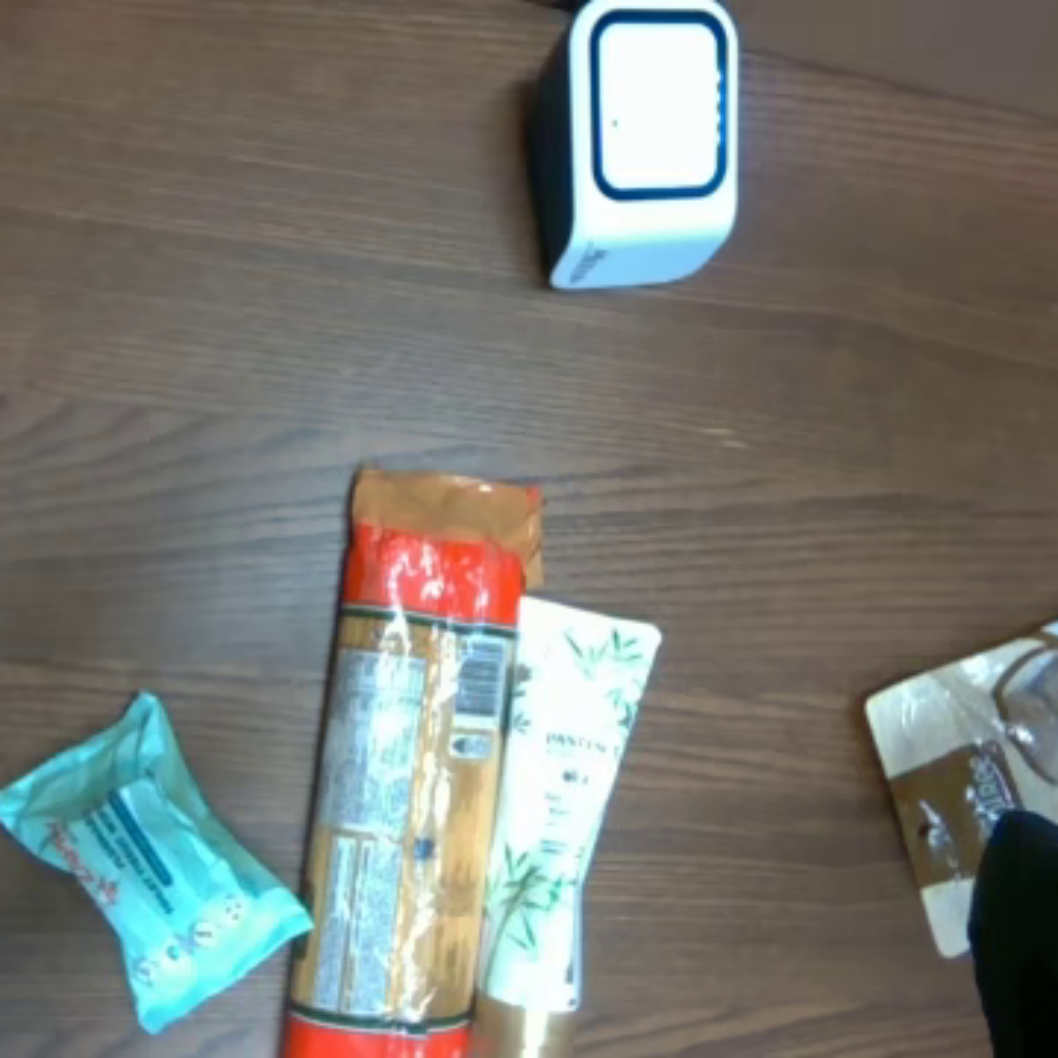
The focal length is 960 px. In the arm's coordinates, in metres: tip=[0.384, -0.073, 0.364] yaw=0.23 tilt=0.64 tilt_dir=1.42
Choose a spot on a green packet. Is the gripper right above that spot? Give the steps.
Green packet: at (110, 812)
Spot straight below the gripper: (224, 698)
Error right in the picture: about -0.048 m
Error up in the picture: about -0.046 m
Picture right, in the arm's axes = (cos(yaw), sin(yaw)) = (cos(0.23), sin(0.23)) = (0.974, 0.228)
Picture up, in the arm's axes = (-sin(yaw), cos(yaw)) = (-0.228, 0.974)
Move = error right * picture right + error up * picture up = -0.048 * (0.974, 0.228) + (-0.046) * (-0.228, 0.974) = (-0.036, -0.056) m
Goal = tip + move = (0.384, -0.073) + (-0.036, -0.056) = (0.348, -0.129) m
Distance to move = sqrt((-0.036)^2 + (-0.056)^2) = 0.067 m
Lined up (within 0.02 m)? 0.067 >= 0.02, so no
